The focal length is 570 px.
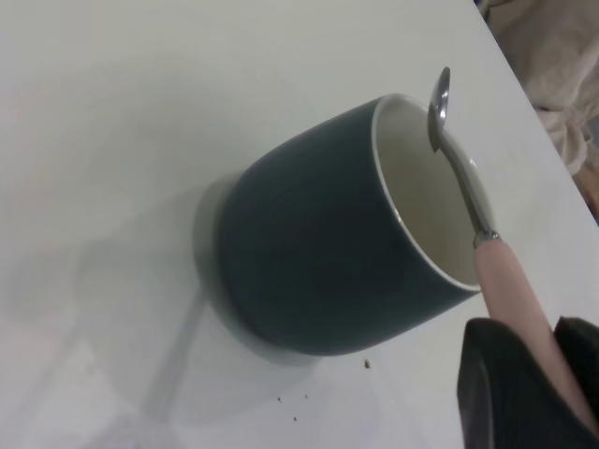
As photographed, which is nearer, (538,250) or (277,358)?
(277,358)

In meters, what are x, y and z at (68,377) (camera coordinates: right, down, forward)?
(-0.074, 0.046, 0.180)

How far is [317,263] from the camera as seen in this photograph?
0.201 metres

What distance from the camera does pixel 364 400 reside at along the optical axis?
27.3 cm

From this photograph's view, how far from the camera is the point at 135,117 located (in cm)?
24.0

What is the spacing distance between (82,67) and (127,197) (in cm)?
5.7

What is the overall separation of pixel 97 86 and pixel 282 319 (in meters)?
0.119

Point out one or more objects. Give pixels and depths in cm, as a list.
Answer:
- spoon (510, 299): 12.9 cm

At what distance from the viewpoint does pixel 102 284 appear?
20.0cm

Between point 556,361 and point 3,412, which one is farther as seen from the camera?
point 3,412

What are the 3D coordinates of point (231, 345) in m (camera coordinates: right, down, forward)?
(-0.030, 0.046, 0.229)

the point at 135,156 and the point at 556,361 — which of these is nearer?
the point at 556,361

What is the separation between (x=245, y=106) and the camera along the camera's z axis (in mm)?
295

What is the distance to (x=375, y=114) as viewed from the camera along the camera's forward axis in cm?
19.8

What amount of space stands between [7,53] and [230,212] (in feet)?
0.323

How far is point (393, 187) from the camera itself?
9.35 inches

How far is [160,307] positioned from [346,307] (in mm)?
69

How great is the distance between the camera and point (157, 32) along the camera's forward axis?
10.61 inches
